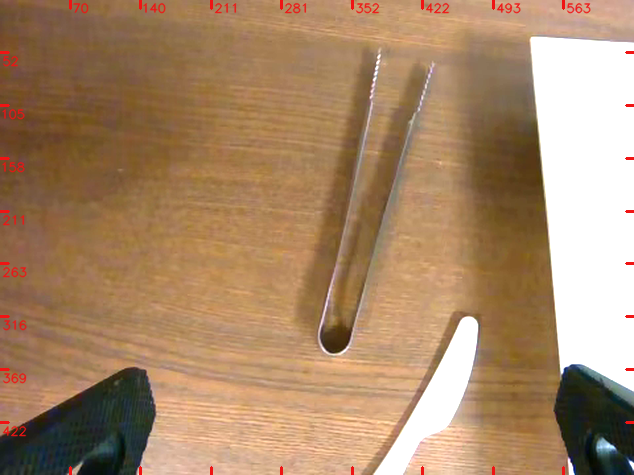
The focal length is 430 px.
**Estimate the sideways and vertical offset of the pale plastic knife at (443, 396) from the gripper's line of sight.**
5.5cm right; 13.9cm down

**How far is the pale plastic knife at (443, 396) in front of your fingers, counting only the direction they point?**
around 13.1cm

